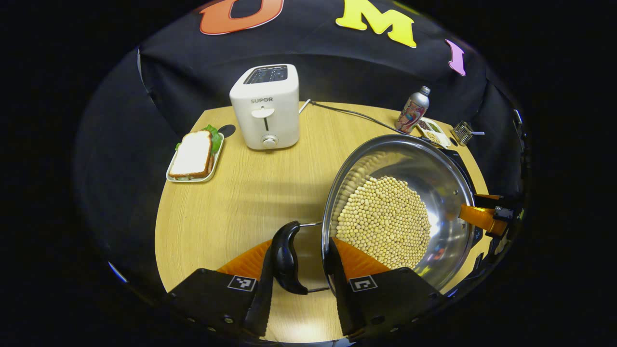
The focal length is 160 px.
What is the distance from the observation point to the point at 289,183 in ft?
0.93

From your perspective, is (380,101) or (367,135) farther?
(380,101)

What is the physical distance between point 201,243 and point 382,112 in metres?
0.64

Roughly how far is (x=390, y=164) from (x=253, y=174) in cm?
23.7

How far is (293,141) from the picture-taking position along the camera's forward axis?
0.31 meters

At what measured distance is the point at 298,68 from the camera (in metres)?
0.38

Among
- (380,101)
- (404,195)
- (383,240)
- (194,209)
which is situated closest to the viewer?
(383,240)

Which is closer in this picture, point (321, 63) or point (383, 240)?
point (383, 240)

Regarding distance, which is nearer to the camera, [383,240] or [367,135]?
[383,240]

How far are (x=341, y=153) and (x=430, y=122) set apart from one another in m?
0.46

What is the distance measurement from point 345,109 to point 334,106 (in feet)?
0.12

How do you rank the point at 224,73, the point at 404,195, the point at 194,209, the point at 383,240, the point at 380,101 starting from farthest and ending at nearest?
the point at 380,101 > the point at 224,73 > the point at 194,209 > the point at 404,195 > the point at 383,240

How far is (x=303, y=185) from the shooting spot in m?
0.28

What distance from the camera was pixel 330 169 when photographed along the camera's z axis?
31.1 cm

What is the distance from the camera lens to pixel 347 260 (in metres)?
0.09

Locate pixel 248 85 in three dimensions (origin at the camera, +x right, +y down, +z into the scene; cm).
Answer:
(-9.8, -17.3, 20.6)

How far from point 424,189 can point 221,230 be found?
13.46 inches

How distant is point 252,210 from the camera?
246 millimetres

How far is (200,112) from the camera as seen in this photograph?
0.43 meters

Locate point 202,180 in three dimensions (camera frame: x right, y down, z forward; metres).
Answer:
(-0.204, 0.011, 0.251)

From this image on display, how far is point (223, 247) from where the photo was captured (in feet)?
0.66

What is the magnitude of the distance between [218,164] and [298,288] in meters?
0.30

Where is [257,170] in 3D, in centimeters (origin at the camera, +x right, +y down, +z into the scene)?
(-9.6, -1.1, 29.0)
